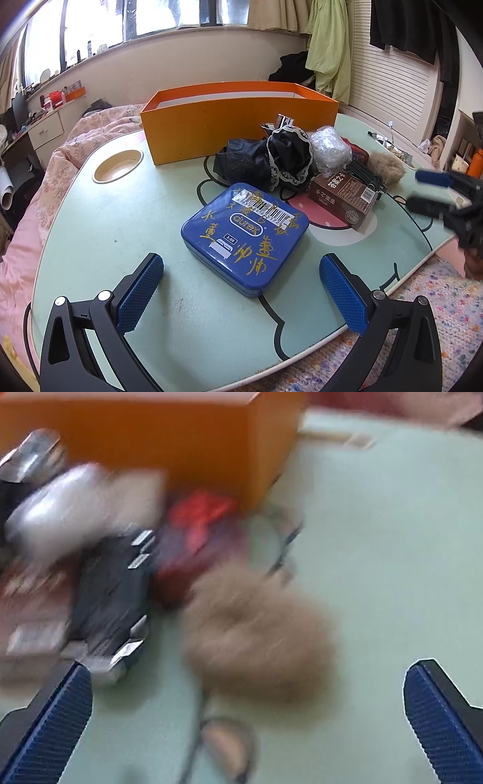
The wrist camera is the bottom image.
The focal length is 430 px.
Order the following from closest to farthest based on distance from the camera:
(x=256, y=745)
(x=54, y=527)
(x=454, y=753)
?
(x=454, y=753) < (x=256, y=745) < (x=54, y=527)

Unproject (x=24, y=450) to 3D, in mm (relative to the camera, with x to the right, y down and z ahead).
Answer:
(-110, -67, 189)

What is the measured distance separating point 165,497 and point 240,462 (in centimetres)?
4.3

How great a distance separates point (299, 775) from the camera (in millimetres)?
131

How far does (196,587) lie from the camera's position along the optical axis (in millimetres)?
155

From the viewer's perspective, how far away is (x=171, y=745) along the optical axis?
0.459ft

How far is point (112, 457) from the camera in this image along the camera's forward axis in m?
0.233

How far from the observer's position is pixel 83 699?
0.105m

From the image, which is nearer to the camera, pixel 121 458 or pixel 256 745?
pixel 256 745

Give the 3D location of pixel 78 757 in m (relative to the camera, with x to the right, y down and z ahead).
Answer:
(-0.057, 0.061, 0.136)

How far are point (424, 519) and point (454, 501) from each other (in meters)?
0.033

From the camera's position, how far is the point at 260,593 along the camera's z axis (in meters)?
0.146

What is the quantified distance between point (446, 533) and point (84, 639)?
189 mm

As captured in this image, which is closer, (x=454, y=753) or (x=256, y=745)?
(x=454, y=753)

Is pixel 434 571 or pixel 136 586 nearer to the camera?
pixel 136 586

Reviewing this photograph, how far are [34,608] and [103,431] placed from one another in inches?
4.52

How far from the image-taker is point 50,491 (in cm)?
16.6

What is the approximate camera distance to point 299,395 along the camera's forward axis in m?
0.271

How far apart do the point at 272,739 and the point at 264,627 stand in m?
0.040

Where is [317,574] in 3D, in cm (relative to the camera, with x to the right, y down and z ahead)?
(3.6, -0.6, 19.9)

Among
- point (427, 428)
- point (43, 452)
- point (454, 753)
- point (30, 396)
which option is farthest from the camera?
point (427, 428)

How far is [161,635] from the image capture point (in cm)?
17.5

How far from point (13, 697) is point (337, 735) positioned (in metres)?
0.125
